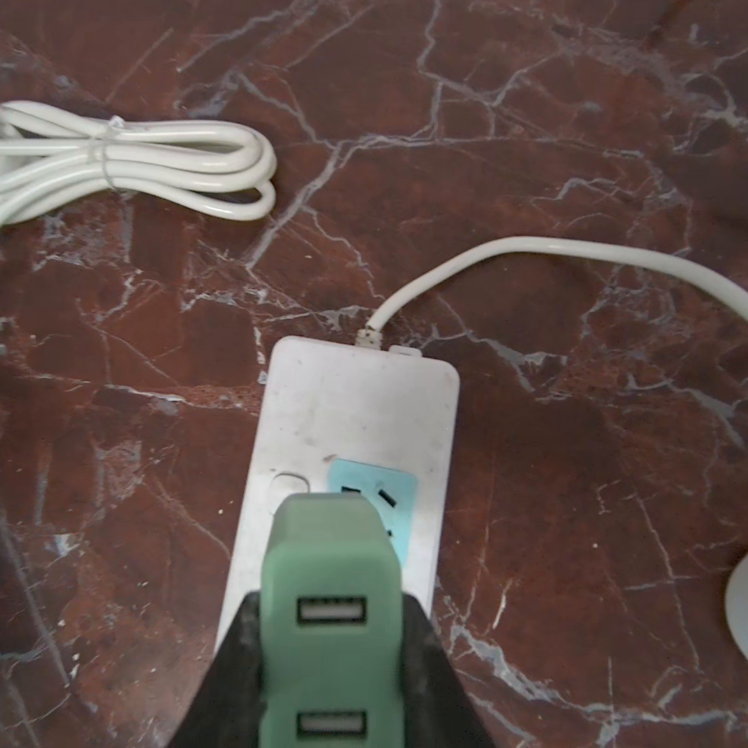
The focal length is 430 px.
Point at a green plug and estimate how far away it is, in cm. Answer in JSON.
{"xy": [330, 578], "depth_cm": 7.8}
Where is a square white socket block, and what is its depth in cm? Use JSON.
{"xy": [360, 405], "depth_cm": 17.6}
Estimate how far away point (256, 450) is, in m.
0.177
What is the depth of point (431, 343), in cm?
20.8
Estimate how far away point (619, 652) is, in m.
0.178
